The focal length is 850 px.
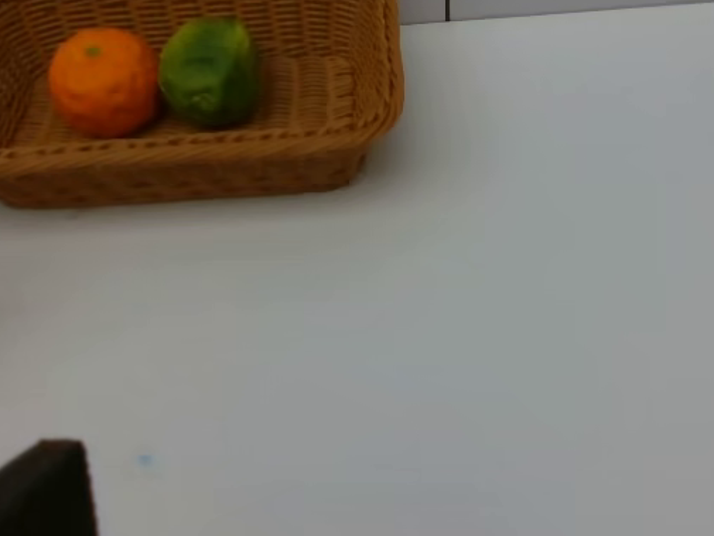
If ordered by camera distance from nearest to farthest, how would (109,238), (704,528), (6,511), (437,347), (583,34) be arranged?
(6,511), (704,528), (437,347), (109,238), (583,34)

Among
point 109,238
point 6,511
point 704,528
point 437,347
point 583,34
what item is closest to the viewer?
point 6,511

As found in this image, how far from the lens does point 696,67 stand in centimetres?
58.7

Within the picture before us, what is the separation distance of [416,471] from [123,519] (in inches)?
5.44

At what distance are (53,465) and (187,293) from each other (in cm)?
39.3

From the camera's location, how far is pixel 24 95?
2.030ft

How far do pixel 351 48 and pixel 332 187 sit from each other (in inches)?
5.12

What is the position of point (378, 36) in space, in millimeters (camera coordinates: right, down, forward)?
(14, -149, 547)

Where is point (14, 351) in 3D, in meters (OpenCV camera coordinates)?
(-0.188, 0.046, 0.482)

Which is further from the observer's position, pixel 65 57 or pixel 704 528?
pixel 65 57

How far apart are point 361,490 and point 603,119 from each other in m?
0.304

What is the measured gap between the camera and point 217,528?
39.9cm

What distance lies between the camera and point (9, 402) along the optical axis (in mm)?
460

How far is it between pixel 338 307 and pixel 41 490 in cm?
37.3

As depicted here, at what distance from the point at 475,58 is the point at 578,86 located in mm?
80

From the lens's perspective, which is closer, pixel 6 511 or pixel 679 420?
pixel 6 511

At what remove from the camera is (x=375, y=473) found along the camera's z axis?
1.336 ft

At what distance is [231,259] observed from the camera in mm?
512

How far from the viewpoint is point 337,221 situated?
52.4 centimetres

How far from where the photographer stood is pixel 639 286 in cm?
46.5

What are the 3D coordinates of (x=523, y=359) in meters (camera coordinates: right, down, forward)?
(0.087, 0.048, 0.441)

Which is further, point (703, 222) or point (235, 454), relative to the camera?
point (703, 222)

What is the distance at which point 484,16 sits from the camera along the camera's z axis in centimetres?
65.0
